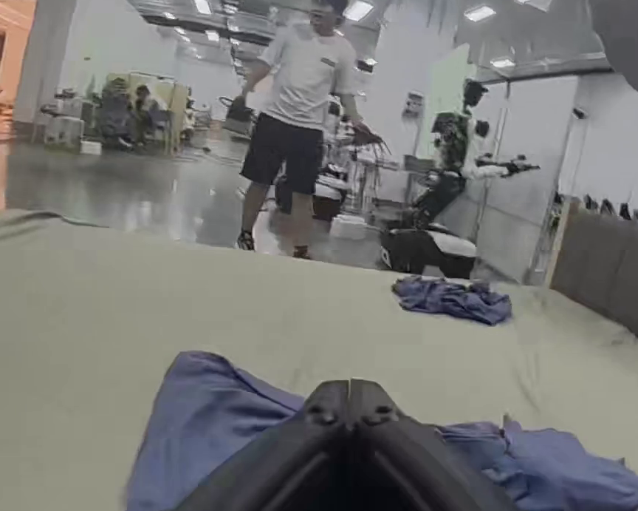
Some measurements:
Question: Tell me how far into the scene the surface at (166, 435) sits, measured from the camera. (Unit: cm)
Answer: 44.4 cm.

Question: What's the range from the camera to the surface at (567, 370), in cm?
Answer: 81.3 cm.

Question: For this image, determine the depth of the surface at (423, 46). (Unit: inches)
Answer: 236.9 in.

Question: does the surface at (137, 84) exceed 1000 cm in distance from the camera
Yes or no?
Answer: No.

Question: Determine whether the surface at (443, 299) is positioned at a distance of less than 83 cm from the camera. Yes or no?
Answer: No.

